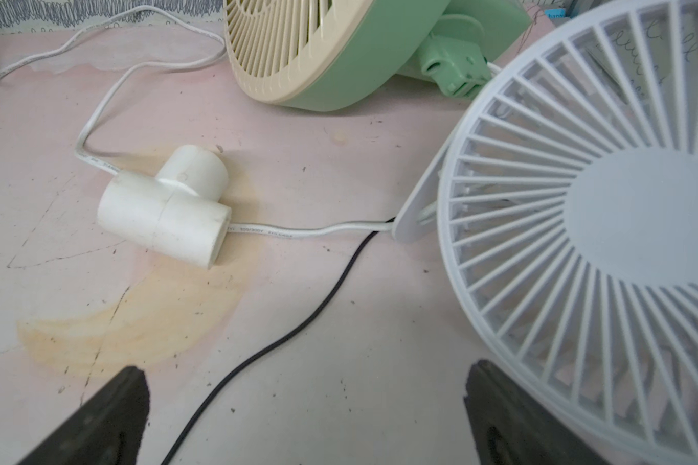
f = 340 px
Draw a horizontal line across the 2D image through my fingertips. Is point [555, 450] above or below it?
below

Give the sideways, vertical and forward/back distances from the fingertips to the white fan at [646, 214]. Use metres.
0.098 to the right, 0.037 up, 0.023 forward

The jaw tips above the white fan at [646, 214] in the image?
no

